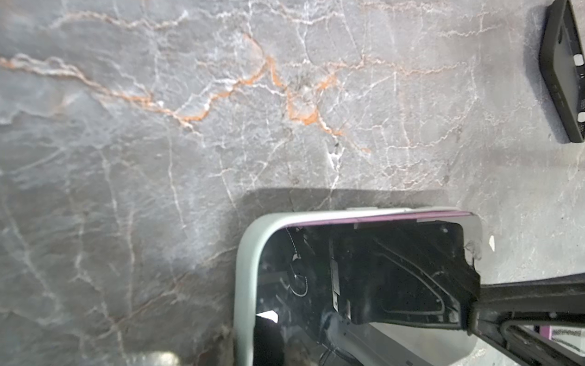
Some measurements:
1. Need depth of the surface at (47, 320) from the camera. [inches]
I'd say 2.6 in.
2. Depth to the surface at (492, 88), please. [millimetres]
238 mm, roughly.
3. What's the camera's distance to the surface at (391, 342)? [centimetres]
Close to 13.7 cm.
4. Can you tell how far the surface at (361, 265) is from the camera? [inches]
Close to 4.9 in.
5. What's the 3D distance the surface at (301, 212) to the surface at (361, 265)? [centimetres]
Straight line: 3.4 cm.
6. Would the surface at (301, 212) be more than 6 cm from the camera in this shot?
yep
